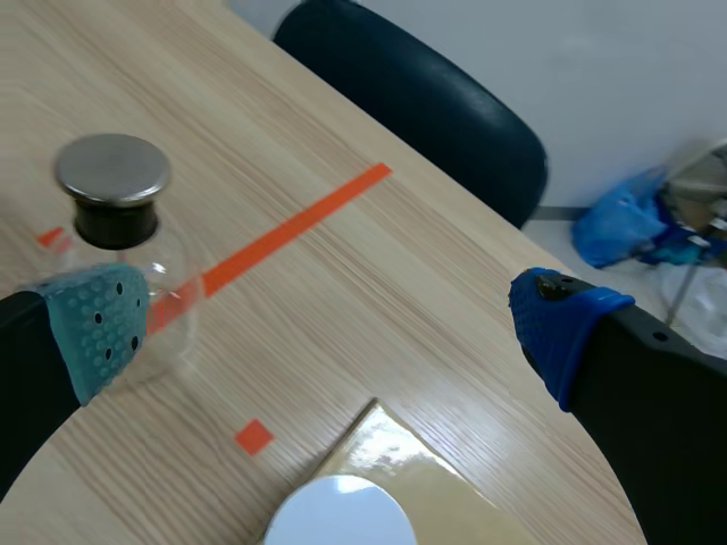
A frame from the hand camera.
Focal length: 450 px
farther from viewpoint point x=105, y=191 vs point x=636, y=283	point x=636, y=283
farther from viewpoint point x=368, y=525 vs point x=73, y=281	point x=368, y=525
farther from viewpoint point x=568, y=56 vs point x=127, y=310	point x=568, y=56
